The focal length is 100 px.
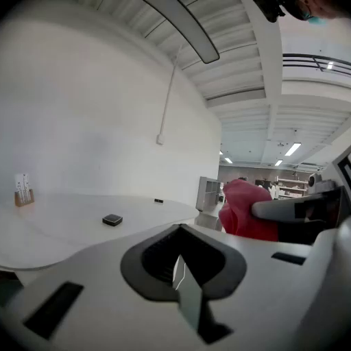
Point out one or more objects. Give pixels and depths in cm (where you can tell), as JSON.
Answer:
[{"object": "cloth", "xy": [247, 209], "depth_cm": 13.8}, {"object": "tabletop", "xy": [40, 223]}]

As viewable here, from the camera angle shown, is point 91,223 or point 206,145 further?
point 206,145

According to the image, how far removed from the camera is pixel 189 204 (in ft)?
5.18

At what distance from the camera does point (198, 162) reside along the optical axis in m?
1.64

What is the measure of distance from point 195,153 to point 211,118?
3.255 ft

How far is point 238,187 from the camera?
0.584ft

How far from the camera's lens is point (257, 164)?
3.97 m

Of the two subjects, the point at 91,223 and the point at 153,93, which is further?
the point at 153,93

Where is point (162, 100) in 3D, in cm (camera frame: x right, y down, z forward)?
(-14.6, -80.9, 96.8)

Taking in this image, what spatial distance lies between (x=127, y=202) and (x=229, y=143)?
12.558ft

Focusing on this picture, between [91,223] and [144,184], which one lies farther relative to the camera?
[144,184]

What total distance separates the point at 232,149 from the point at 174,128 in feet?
12.15

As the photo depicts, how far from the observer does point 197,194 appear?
173.2 cm

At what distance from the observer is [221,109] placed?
185.1 cm

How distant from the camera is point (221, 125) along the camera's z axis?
2.36 metres

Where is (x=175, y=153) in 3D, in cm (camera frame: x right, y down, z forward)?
(-0.5, -25.7, 121.2)

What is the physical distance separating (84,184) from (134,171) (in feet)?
1.34

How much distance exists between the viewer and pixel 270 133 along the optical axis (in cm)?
199.5
